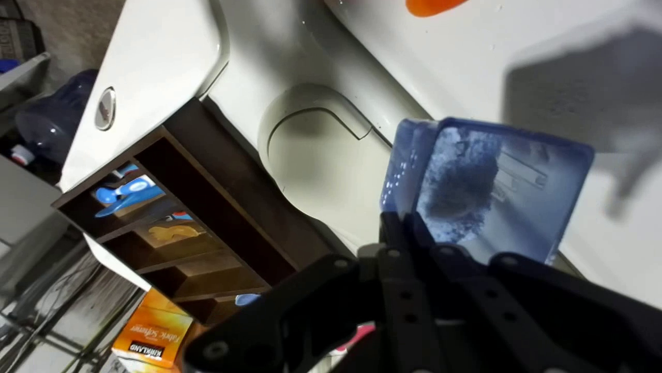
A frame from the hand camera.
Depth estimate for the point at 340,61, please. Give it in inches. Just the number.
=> 11.2
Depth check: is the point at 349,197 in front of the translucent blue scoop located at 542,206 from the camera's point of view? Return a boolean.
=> False
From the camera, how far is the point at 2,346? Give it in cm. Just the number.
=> 176.8
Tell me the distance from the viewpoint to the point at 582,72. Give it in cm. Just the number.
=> 23.8
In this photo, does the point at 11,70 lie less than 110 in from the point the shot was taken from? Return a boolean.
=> True
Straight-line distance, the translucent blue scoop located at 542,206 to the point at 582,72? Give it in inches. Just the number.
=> 4.9
